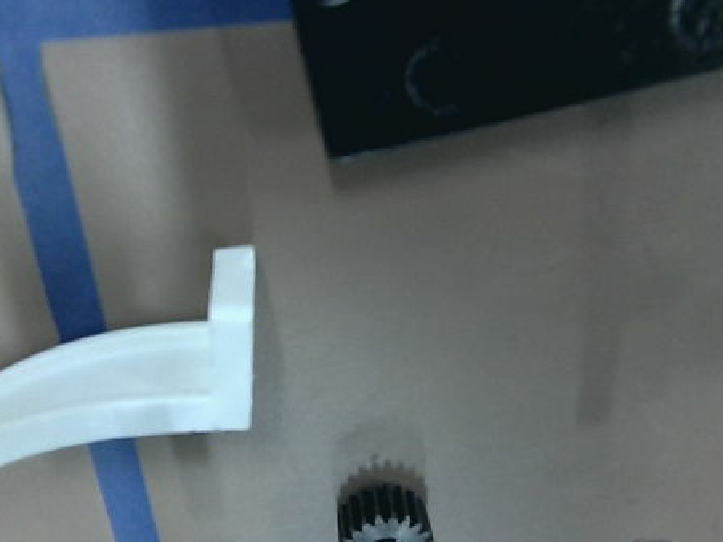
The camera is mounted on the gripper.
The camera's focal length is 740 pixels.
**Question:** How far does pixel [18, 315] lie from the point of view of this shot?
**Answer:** 14.3 centimeters

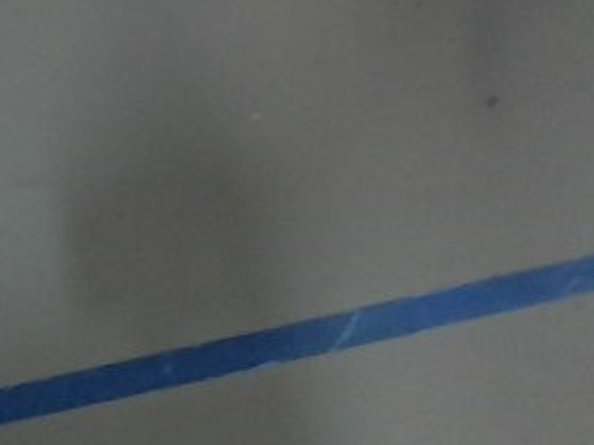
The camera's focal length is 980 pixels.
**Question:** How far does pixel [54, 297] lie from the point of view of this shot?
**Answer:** 24.3 centimeters

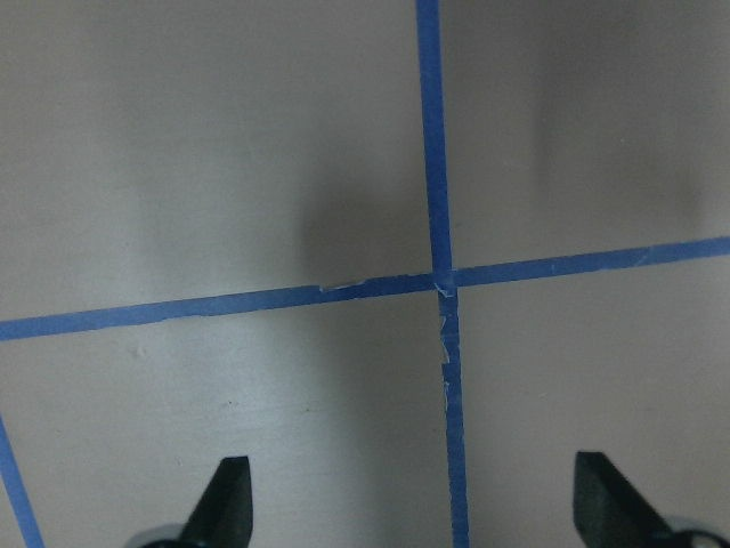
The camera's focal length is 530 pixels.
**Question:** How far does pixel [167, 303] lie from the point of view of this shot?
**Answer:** 26.2 centimeters

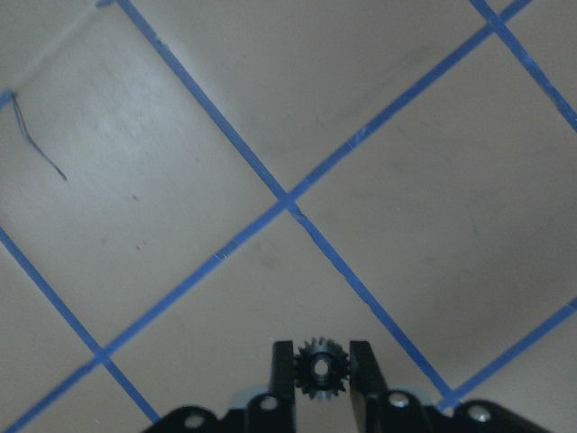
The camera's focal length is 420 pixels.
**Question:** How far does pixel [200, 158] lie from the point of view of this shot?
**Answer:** 38.9 centimeters

